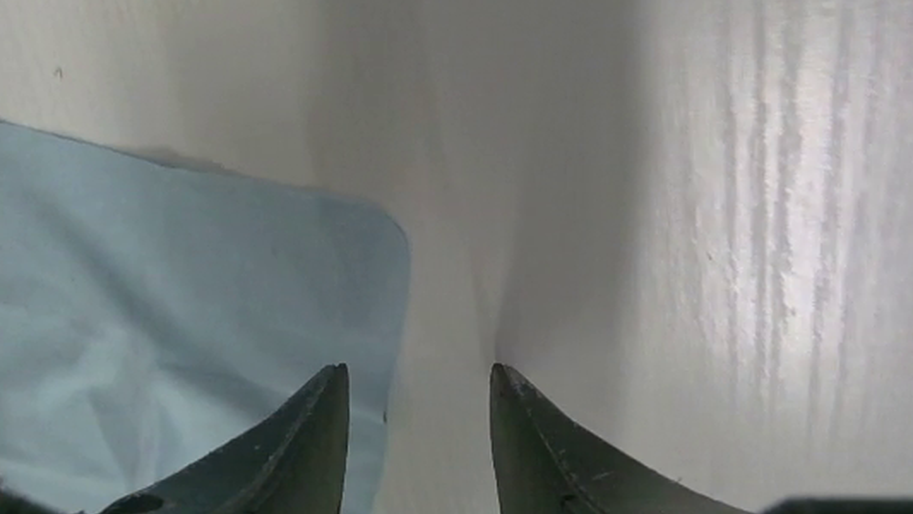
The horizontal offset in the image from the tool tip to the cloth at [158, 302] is 2.6 in to the left.
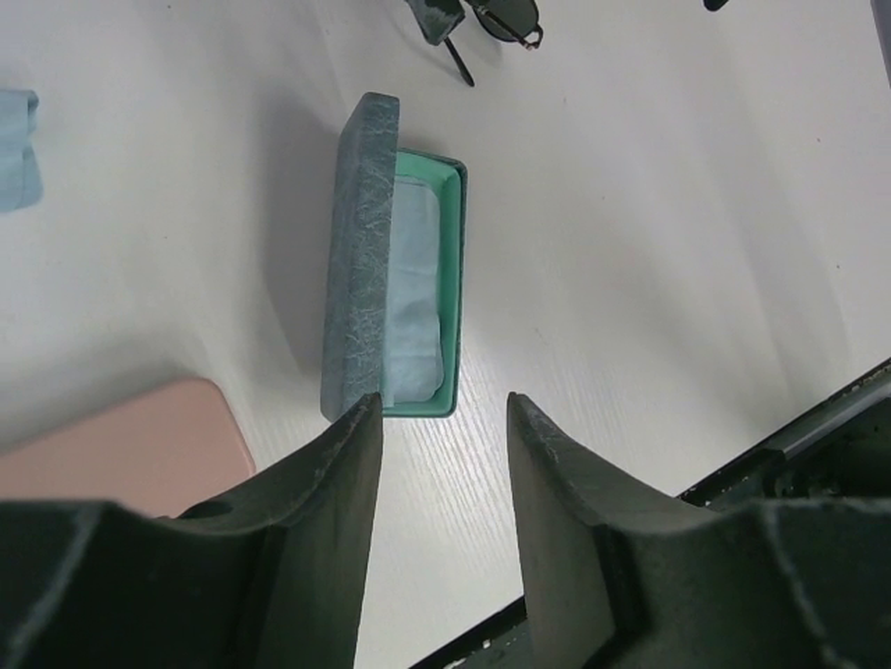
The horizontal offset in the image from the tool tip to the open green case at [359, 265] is 1.5 in to the left.
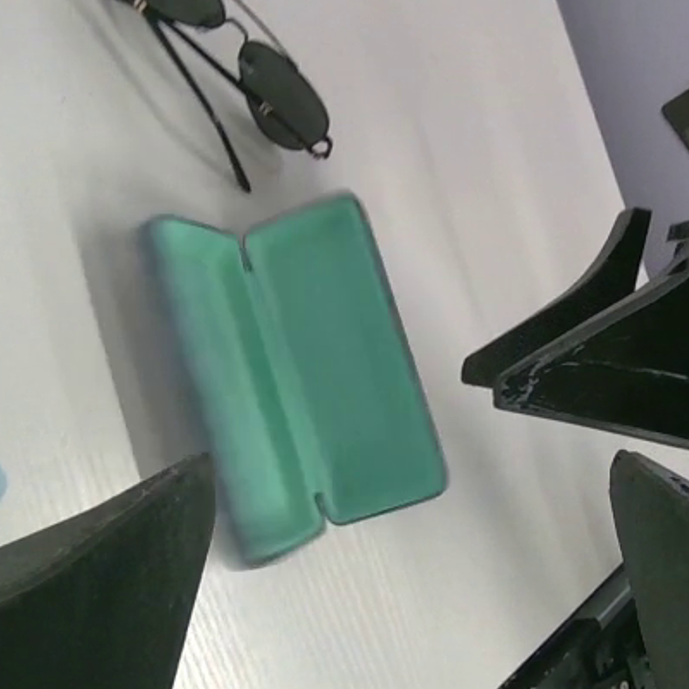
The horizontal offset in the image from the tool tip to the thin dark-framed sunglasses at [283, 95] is 2.7 in to the left.
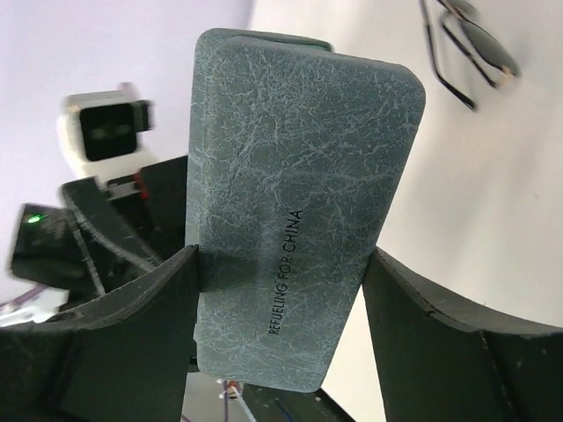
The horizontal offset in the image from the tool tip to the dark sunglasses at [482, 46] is 6.4 in to the right.
